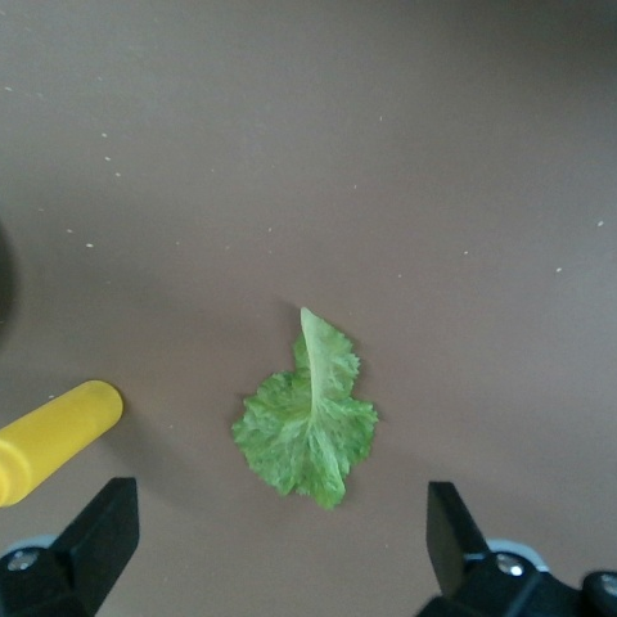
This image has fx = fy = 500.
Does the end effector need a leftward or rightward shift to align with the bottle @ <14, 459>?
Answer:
Easy: left.
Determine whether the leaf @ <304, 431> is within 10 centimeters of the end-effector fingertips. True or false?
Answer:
false
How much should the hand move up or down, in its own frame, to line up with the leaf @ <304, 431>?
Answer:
The gripper's vertical error to the leaf @ <304, 431>, expressed in its own frame, is 2.7 inches down.
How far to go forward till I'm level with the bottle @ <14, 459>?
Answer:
Roughly 6.1 inches.
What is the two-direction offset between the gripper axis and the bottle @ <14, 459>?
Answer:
It's 7.4 inches to the left and 2.2 inches down.
